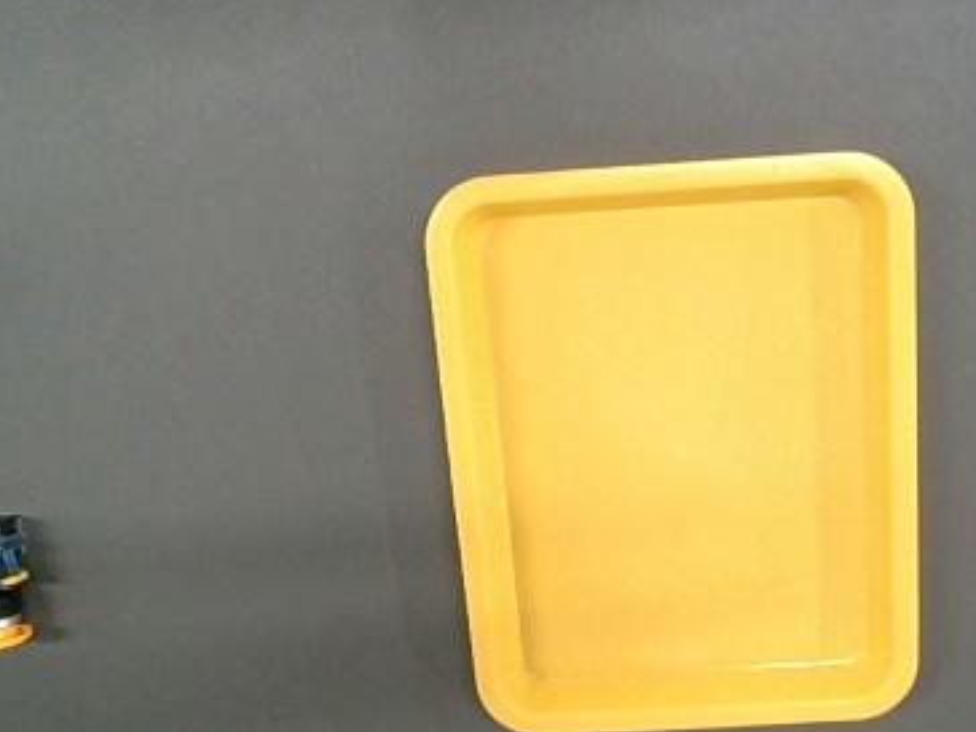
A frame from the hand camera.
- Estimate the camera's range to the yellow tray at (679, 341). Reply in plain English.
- The distance from the camera to the yellow tray at (679, 341) is 60 centimetres.
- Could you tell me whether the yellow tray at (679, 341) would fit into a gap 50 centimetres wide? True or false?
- true
